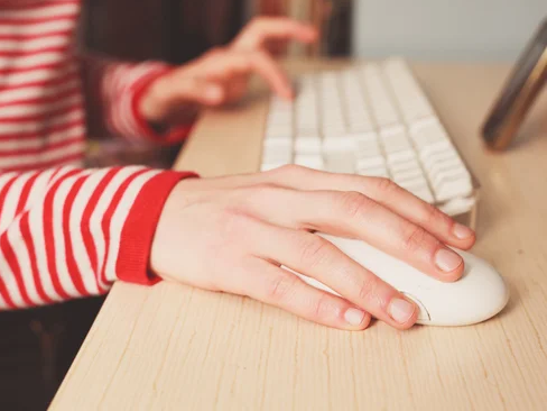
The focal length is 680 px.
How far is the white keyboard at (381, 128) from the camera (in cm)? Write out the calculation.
Endpoints: (264, 135), (474, 186)
Physical size: about 19.5 cm
Size in the image = sqrt((474 - 264)^2 + (186 - 135)^2) = 216 px
Depth = focal length * physical size / size in the image = 680 * 19.5 / 216 = 61.4 cm
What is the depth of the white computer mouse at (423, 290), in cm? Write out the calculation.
Endpoints: (283, 268), (508, 296)
Physical size: about 13.2 cm
Size in the image = sqrt((508 - 283)^2 + (296 - 268)^2) = 227 px
Depth = focal length * physical size / size in the image = 680 * 13.2 / 227 = 39.5 cm
